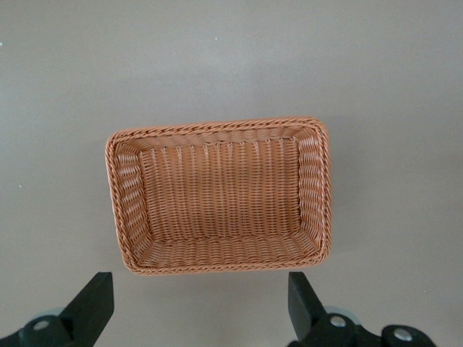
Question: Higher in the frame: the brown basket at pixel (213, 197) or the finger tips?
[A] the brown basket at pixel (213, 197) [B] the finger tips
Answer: A

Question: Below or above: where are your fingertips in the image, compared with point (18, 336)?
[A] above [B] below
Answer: A

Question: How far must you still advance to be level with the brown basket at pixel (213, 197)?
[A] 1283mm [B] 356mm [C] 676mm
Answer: B

